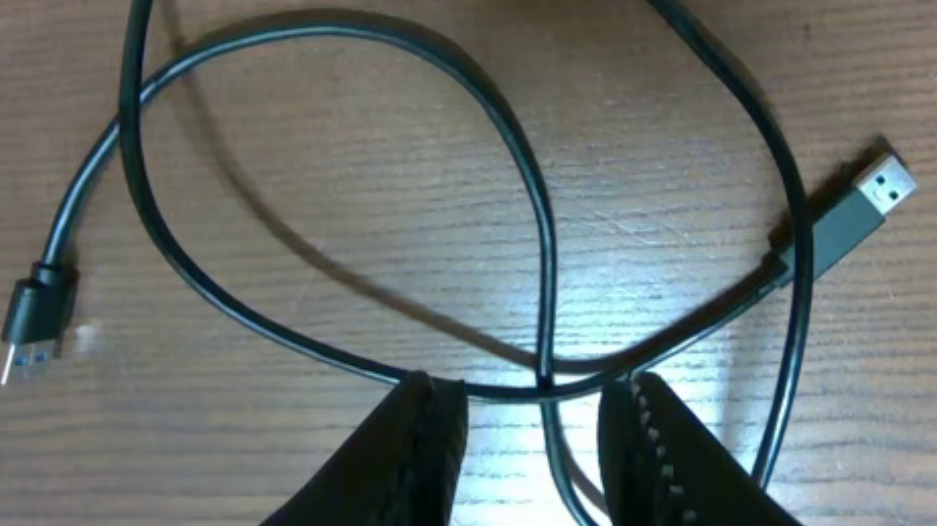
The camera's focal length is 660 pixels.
Relative to the gripper, the black USB plug seen at [37, 317] is on the left.
Relative to the camera, the black USB plug seen at [37, 317] sits at a depth of 19.4 cm.
